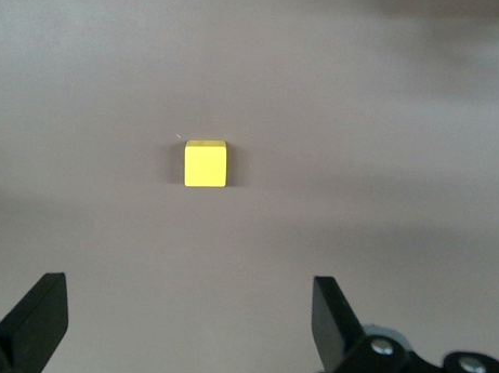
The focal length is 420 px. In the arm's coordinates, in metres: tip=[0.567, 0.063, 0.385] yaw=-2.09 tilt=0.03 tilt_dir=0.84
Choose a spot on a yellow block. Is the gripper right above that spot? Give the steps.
Yellow block: at (205, 155)
Going straight down, the gripper lands at: (219, 153)
Error right in the picture ≈ -0.017 m
Error up in the picture ≈ -0.002 m
Picture right, in the arm's axes = (cos(yaw), sin(yaw)) = (cos(-2.09), sin(-2.09)) = (-0.496, -0.868)
Picture up, in the arm's axes = (-sin(yaw), cos(yaw)) = (0.868, -0.496)
Move = error right × picture right + error up × picture up = -0.017 × (-0.496, -0.868) + (-0.002) × (0.868, -0.496) = (0.007, 0.016) m
Goal = tip + move = (0.567, 0.063) + (0.007, 0.016) = (0.574, 0.079) m
Length of the move = √(0.007² + 0.016²) = 0.017 m
Lined up (within 0.02 m)? 0.017 < 0.02, so yes
